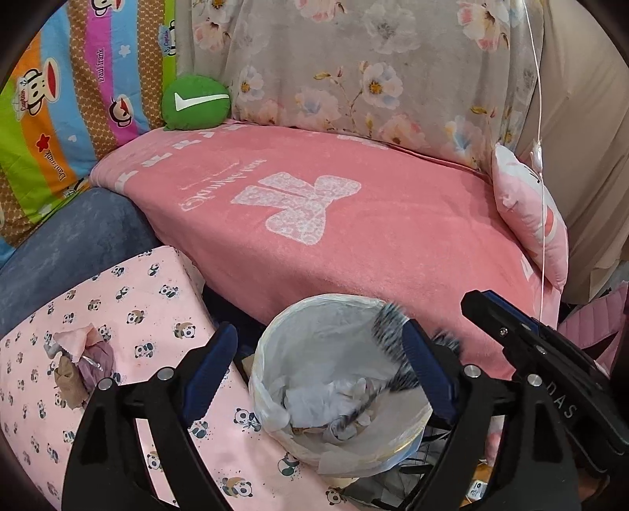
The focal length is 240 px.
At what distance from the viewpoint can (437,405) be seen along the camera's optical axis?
72mm

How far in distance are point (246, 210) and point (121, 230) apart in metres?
0.475

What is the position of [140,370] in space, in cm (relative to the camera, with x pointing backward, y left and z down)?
(-24.2, 25.2, 15.8)

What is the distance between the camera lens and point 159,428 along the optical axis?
0.155ft

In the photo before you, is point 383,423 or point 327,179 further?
point 327,179

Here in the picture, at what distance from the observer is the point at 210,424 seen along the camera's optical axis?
216mm

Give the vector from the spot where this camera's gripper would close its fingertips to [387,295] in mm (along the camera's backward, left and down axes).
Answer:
(-221, -102, 22)

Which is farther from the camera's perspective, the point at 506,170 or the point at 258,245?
the point at 506,170

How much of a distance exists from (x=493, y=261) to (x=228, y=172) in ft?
2.189

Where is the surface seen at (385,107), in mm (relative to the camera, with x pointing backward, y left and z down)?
(-728, -235, -542)

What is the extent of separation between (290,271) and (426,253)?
24.7 centimetres

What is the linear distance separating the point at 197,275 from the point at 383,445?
0.532m

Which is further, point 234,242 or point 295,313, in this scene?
point 234,242

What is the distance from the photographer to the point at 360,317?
37.9cm

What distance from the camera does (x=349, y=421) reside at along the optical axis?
1.240 feet

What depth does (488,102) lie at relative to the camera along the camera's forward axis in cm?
53.3

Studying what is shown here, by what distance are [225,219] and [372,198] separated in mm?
322

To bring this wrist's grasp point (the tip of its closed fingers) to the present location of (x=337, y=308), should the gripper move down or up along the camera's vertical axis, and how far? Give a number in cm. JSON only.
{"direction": "down", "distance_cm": 4.5}

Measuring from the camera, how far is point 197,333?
304 mm

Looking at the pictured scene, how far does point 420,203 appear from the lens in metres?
0.536

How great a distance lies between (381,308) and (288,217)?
233mm

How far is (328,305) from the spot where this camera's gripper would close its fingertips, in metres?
0.237

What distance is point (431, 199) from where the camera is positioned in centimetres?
55.8

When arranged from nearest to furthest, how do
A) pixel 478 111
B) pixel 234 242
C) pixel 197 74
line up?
pixel 234 242 < pixel 478 111 < pixel 197 74

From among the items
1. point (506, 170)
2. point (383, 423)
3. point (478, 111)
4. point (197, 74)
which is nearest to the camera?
point (383, 423)

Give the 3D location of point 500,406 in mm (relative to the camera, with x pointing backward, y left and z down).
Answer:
(-56, -64, 53)

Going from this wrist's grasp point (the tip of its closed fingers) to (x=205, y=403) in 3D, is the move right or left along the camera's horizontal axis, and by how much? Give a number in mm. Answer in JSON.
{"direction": "left", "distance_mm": 45}
